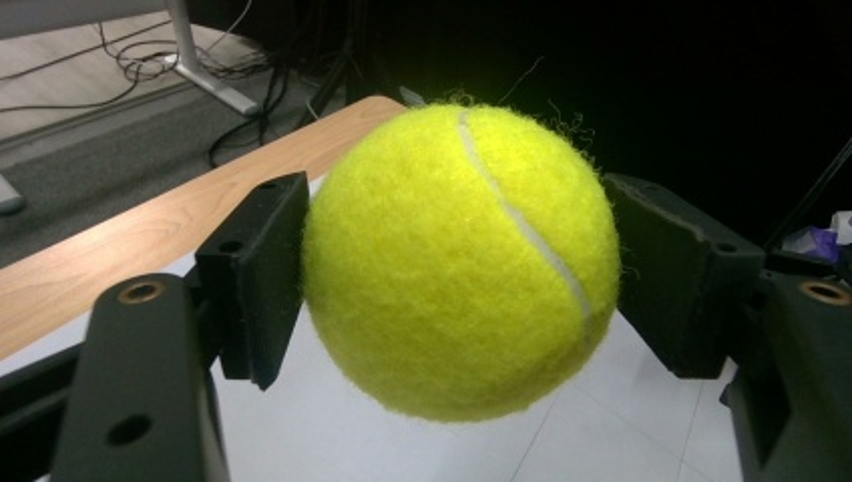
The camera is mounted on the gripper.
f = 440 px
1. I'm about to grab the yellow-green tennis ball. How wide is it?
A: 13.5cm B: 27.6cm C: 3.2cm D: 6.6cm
D
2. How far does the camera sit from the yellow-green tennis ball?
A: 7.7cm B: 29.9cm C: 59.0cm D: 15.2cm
A
